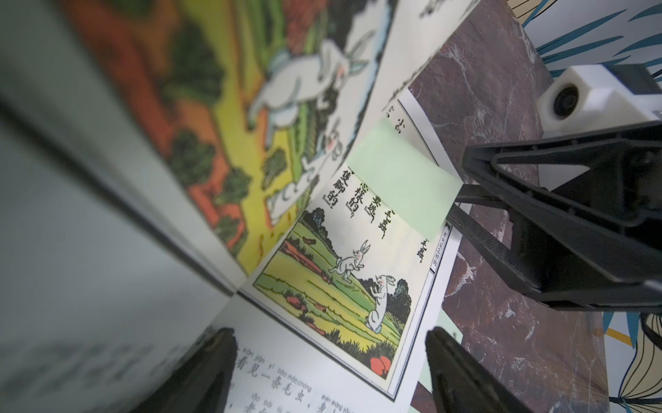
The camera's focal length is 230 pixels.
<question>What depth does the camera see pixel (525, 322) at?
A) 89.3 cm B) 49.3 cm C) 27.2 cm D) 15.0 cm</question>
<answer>C</answer>
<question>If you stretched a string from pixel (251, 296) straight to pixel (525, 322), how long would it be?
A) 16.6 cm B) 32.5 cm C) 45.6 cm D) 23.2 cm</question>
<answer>B</answer>
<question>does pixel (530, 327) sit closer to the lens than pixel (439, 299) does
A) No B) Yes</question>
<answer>A</answer>
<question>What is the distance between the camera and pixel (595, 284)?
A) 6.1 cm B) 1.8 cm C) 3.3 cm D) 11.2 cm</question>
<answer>D</answer>
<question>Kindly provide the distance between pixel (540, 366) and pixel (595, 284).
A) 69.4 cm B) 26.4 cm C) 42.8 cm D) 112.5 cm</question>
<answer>B</answer>
